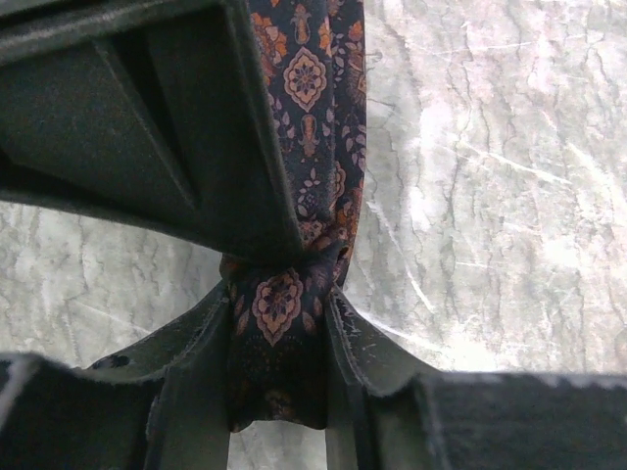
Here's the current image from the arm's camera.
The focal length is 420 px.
For point (574, 70) versus point (529, 407), the deeper object is point (574, 70).
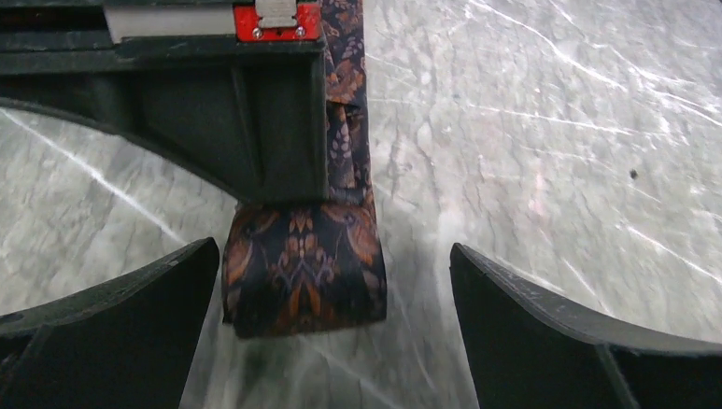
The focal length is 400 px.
For point (557, 282) versus the small roll at pixel (304, 267), the deeper object is point (557, 282).
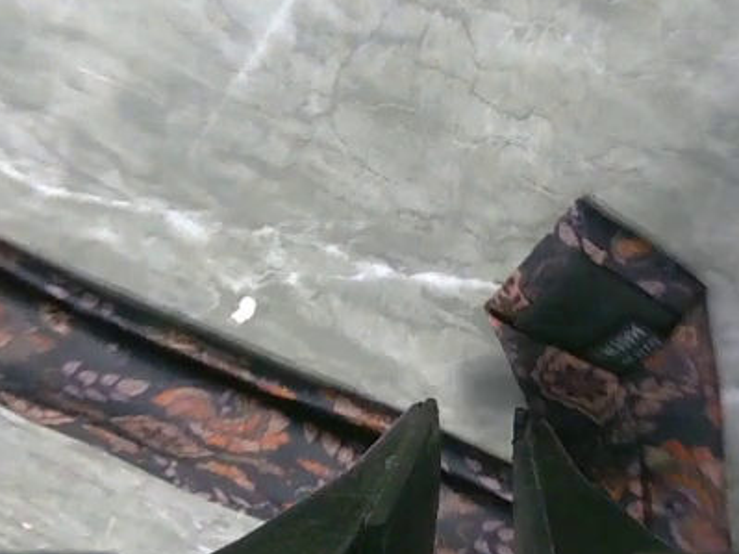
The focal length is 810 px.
For point (376, 499) versus point (523, 186), the deeper object is point (523, 186).
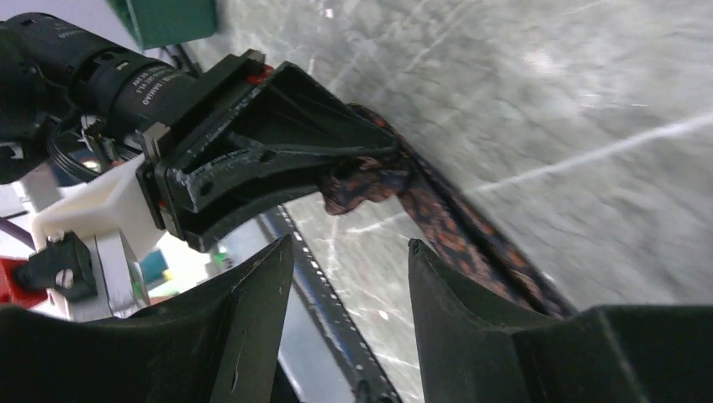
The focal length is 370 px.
For point (69, 37) versus point (561, 33), the deeper object is point (69, 37).
